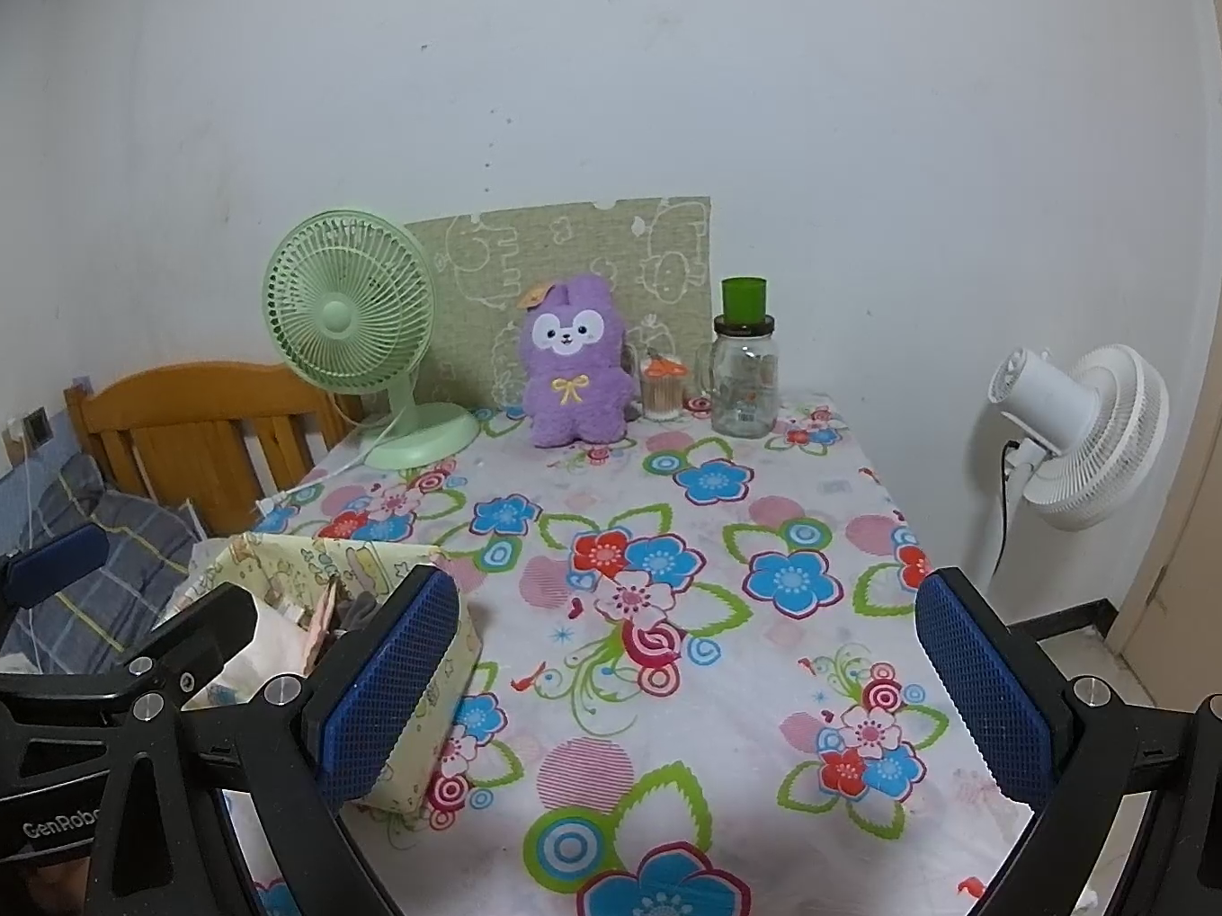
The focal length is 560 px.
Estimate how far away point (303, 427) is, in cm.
79.1
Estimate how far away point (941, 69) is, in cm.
62.1
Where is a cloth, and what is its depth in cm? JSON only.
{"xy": [707, 753], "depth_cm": 29.0}
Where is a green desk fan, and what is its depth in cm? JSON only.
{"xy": [347, 294], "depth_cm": 50.1}
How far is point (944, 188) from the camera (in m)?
0.695
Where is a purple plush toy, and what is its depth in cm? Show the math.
Location: (572, 339)
Edge pixels: (523, 363), (620, 356)
Span in pixels = sqrt((620 - 523)**2 + (363 - 356)**2) = 97 px
Real span ~ 12.3 cm
Depth = focal length * real span / span in pixels = 560 * 12.3 / 97 = 71.0 cm
